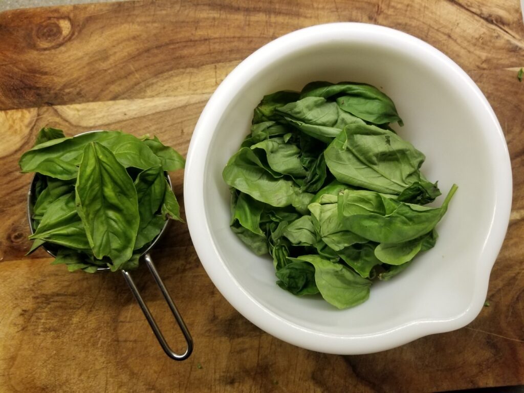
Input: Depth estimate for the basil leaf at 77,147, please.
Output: Maybe 45 centimeters.
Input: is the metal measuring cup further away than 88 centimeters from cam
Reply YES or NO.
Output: NO.
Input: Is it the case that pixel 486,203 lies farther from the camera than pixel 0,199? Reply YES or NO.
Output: NO.
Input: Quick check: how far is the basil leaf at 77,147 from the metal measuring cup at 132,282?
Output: Roughly 10 centimeters in a straight line.
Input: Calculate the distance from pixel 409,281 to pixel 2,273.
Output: Looks like 30 centimeters.
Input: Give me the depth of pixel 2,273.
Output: That's 50 centimeters.
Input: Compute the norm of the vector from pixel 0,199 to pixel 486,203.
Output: Approximately 35 centimeters.
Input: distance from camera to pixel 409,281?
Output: 44 centimeters.
